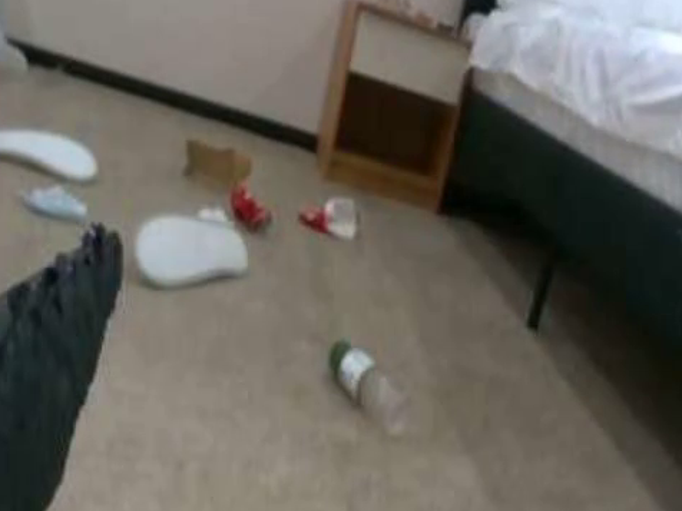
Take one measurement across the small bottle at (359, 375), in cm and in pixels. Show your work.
Real size ~ 16.0 cm
Endpoints: (332, 348), (403, 419)
Size in the image = sqrt((403 - 332)**2 + (419 - 348)**2) = 100 px
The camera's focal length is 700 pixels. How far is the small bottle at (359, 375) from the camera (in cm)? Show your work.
Distance from the camera = focal length * real size / size in the image = 700 * 16.0 / 100 = 112.0 cm
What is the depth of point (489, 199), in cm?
259.2
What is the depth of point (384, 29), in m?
2.247
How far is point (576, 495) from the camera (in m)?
1.099
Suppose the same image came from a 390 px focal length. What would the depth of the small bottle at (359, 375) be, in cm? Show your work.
Distance from the camera = focal length * real size / size in the image = 390 * 16.0 / 100 = 62.4 cm
